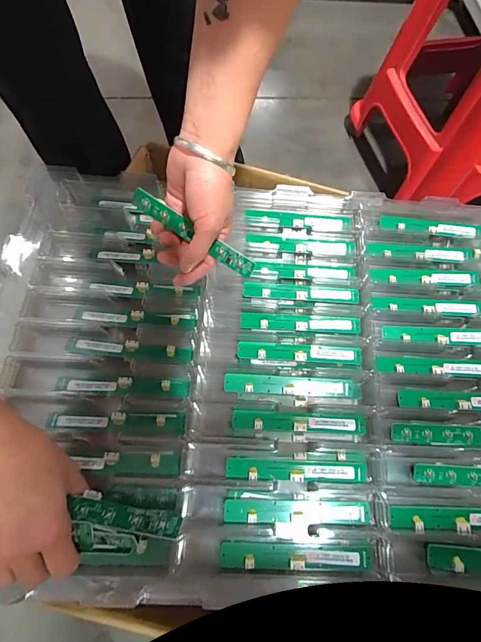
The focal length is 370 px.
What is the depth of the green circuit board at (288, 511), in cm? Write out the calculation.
Opposite edges: (222, 510), (371, 512)
Actual span ≈ 14.3 cm
Span in the image = √((371 − 222)² + (512 − 510)²) = 149 px
Depth = focal length × actual span / span in the image = 370 × 14.3 / 149 = 35.5 cm
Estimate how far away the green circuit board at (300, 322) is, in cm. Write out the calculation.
Opposite edges: (239, 320), (361, 326)
Actual span ≈ 14.1 cm
Span in the image = √((361 − 239)² + (326 − 320)²) = 122 px
Depth = focal length × actual span / span in the image = 370 × 14.1 / 122 = 42.8 cm
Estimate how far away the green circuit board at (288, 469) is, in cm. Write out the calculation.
Opposite edges: (224, 467), (367, 474)
Actual span ≈ 14.3 cm
Span in the image = √((367 − 224)² + (474 − 467)²) = 143 px
Depth = focal length × actual span / span in the image = 370 × 14.3 / 143 = 37.0 cm
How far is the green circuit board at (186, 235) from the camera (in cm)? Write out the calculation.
Opposite edges: (133, 194), (251, 273)
Actual span ≈ 14.0 cm
Span in the image = √((251 − 133)² + (273 − 194)²) = 142 px
Depth = focal length × actual span / span in the image = 370 × 14.0 / 142 = 36.5 cm
